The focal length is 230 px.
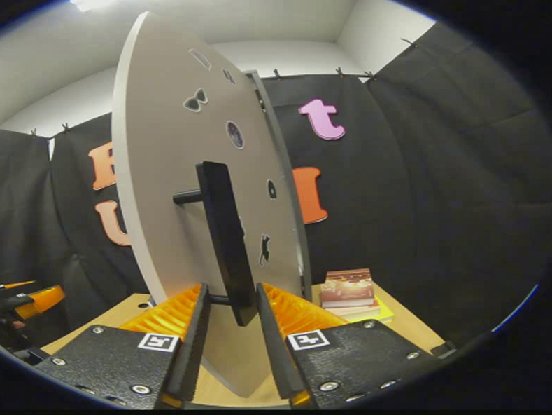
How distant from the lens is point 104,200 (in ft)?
3.09

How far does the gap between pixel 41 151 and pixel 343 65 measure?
95.12 inches

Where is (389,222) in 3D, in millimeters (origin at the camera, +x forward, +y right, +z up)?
(1049, 595, -90)

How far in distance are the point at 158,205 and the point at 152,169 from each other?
25 millimetres

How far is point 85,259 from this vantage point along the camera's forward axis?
0.89m

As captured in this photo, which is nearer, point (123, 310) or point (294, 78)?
point (123, 310)

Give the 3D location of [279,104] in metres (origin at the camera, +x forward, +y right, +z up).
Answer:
(1.029, 0.042, 0.593)

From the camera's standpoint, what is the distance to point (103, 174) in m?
0.94

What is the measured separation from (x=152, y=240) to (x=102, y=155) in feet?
4.17

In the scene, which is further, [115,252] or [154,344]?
[115,252]

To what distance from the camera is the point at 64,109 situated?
98.0cm

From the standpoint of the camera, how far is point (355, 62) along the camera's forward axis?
1.54 metres

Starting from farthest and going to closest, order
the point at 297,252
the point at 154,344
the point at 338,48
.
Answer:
the point at 338,48, the point at 297,252, the point at 154,344

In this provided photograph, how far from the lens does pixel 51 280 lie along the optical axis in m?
0.71

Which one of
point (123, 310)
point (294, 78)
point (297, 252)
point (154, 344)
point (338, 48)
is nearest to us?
point (154, 344)

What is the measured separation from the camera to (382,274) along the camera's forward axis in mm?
1052

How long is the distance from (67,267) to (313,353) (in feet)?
4.78

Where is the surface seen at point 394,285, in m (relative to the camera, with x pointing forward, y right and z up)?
(1.049, 0.683, -0.481)

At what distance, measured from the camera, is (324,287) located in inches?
30.78

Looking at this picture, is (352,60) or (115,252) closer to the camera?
(115,252)

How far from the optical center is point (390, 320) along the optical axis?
0.58 m

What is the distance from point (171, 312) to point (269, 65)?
1.91m

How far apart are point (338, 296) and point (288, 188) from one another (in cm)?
49.3
